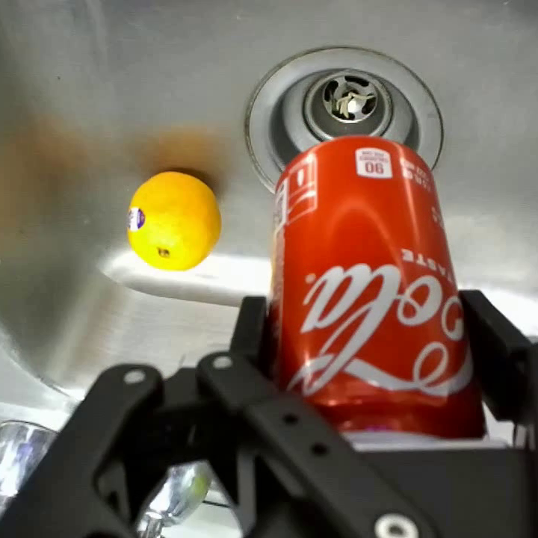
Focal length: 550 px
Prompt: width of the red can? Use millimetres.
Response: About 50 millimetres across.

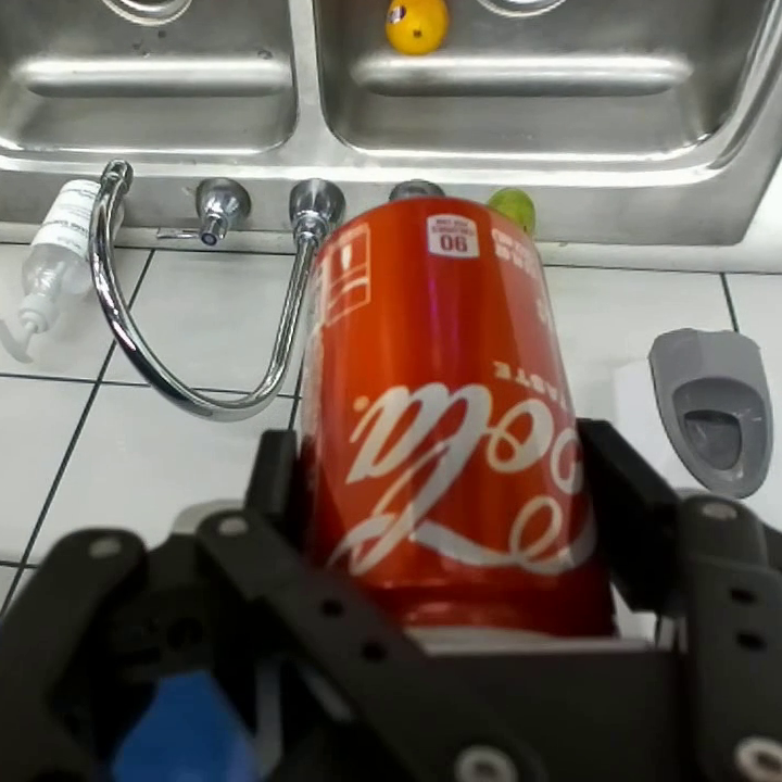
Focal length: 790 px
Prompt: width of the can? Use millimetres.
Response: About 51 millimetres across.

